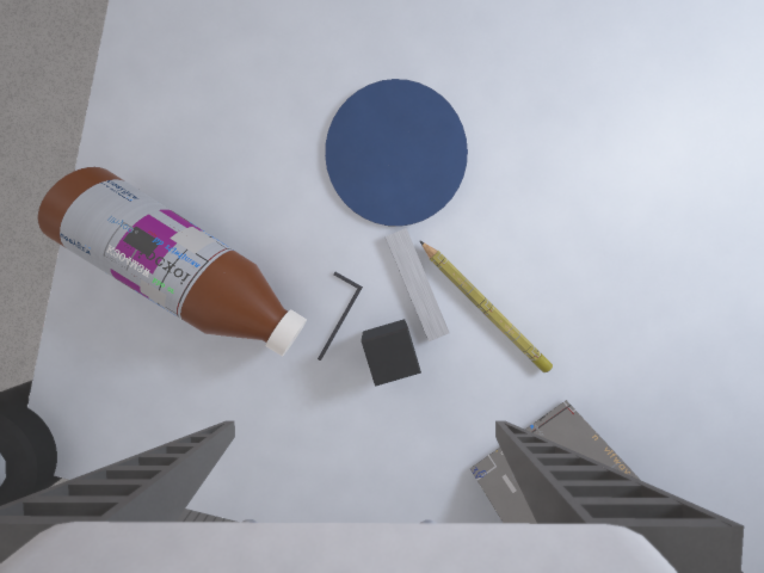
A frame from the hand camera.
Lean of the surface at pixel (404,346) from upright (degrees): 89 deg
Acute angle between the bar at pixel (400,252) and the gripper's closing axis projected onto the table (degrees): 68 deg
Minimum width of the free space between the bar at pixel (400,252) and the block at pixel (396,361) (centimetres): 1.0 centimeters
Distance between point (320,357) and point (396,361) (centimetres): 6.5 centimeters
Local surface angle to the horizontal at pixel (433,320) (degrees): 0 deg
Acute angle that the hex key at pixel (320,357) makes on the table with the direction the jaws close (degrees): 60 deg
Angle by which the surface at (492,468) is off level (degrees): 47 deg
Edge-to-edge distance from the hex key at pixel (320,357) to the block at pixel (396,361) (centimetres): 1.7 centimeters
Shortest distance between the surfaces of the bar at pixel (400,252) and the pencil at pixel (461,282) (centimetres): 0.5 centimeters
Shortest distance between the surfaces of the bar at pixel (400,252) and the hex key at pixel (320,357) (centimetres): 3.0 centimeters
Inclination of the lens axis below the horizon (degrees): 85 deg
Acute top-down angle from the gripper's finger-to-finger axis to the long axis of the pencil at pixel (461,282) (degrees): 45 deg
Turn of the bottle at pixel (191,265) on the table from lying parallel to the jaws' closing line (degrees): 34 deg
